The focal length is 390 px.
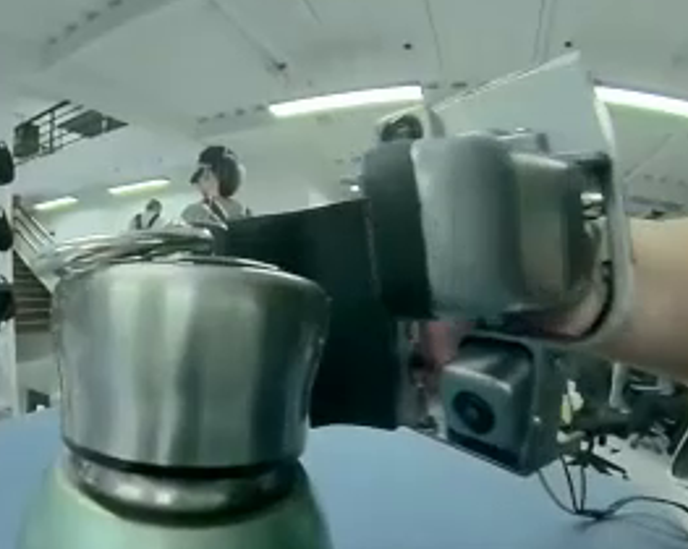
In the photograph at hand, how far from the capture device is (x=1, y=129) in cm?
215.8

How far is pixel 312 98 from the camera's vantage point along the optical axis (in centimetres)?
323.3

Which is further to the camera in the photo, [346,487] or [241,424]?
[346,487]

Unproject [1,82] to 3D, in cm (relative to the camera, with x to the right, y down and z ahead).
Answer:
(-221.9, -162.2, 216.9)

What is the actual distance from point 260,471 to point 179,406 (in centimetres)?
2.1

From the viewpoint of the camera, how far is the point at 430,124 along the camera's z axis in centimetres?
17.0

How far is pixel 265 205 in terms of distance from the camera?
208.28 inches

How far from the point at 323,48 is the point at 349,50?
20.1cm

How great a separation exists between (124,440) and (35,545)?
0.116ft

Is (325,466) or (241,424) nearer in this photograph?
(241,424)

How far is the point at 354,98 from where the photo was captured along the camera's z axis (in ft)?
10.474

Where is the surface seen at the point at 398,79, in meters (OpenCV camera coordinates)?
(0.547, -1.686, 3.687)

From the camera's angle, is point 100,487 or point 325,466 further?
point 325,466

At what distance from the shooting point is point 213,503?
0.197 ft

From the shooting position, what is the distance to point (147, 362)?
60 mm

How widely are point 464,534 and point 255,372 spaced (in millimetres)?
230

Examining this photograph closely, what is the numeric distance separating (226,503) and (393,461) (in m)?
0.298

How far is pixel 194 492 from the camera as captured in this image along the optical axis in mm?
59

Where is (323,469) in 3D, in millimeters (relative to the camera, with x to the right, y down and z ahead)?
(-8, 148, 290)

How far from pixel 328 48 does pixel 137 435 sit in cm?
360.0

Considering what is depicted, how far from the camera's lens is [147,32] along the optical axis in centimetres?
265.4
